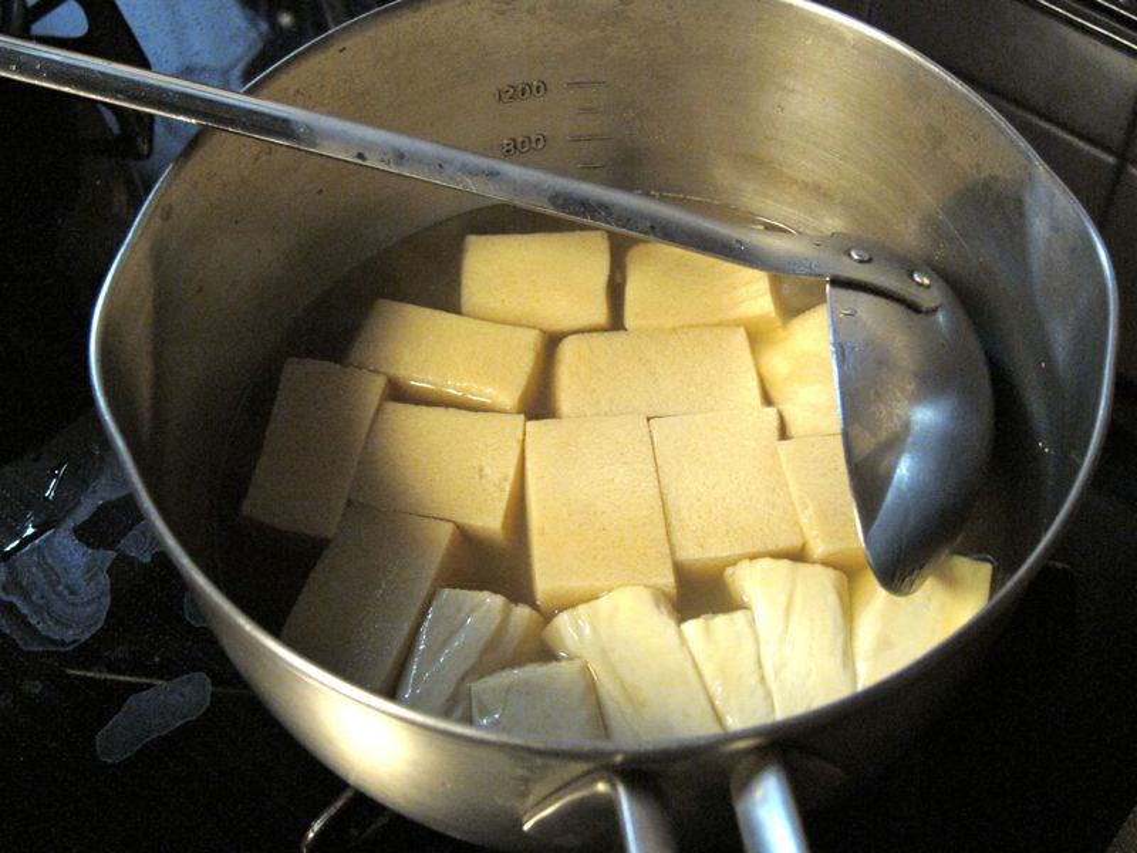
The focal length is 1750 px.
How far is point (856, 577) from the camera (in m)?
0.332
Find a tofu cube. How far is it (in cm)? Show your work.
Pixel: (654, 373)
Edge pixels: (553, 377), (753, 368)
Apparent size = sqrt((753 - 553)**2 + (377 - 368)**2) = 200 px
Actual size ~ 4.1 cm
Distance from the camera = focal length * actual size / apparent size = 1750 * 4.1 / 200 = 35.9 cm
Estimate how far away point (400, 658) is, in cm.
31.7
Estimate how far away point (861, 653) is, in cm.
31.3
